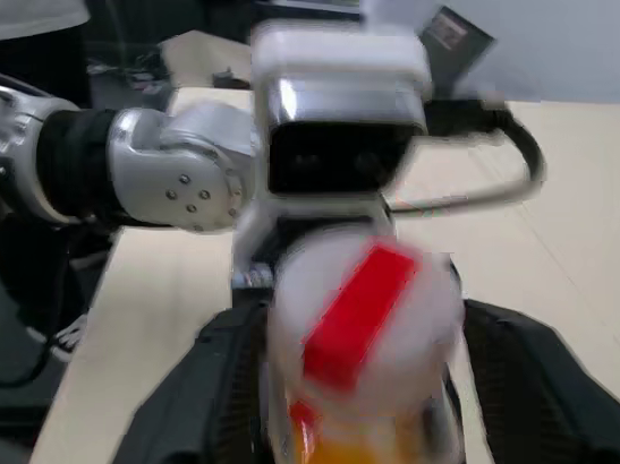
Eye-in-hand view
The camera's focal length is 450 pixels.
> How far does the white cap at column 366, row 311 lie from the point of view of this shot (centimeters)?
8.3 cm
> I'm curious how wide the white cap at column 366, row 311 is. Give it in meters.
0.036 m
